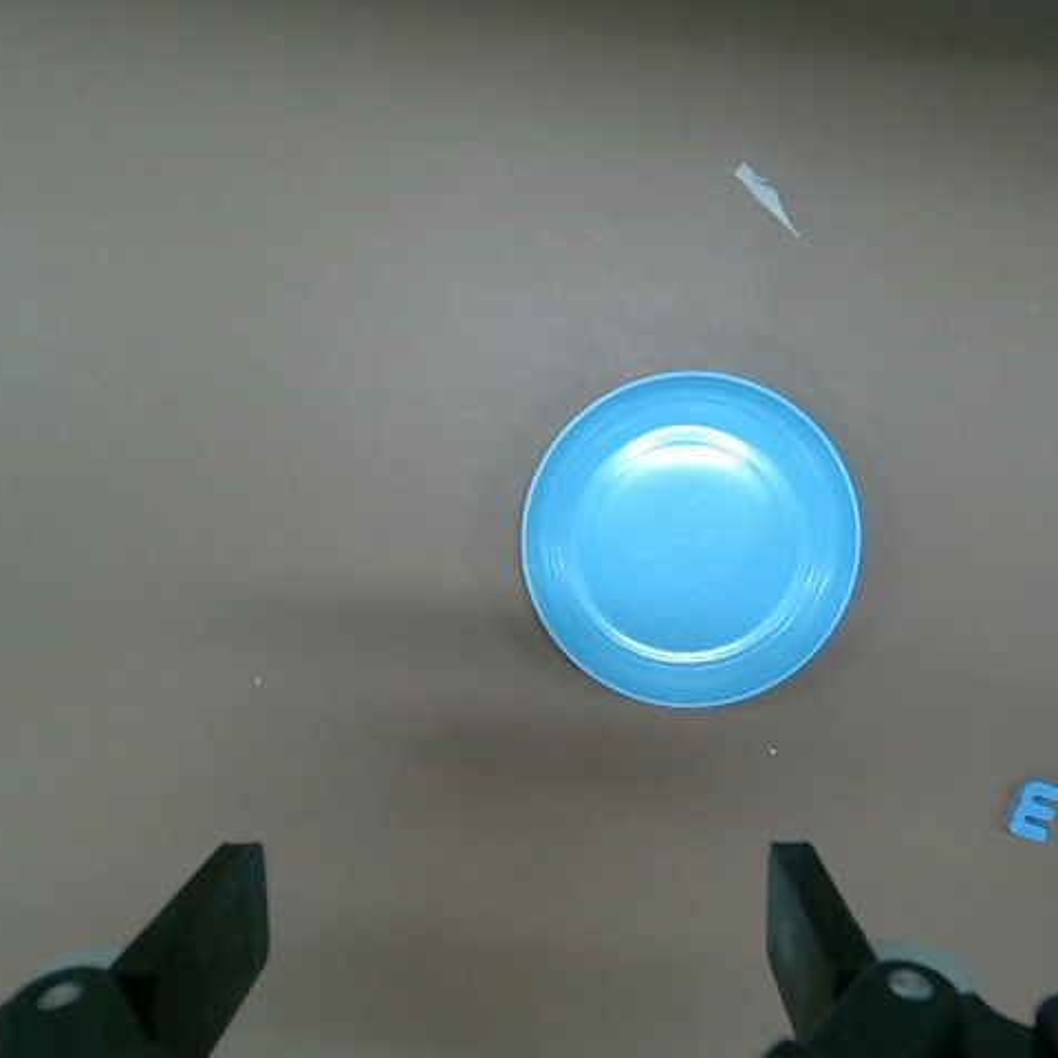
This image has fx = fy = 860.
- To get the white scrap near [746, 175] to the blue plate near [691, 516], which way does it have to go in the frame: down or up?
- Down.
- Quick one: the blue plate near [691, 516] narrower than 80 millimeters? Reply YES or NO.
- NO.
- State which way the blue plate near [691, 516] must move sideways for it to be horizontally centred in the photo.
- Left.
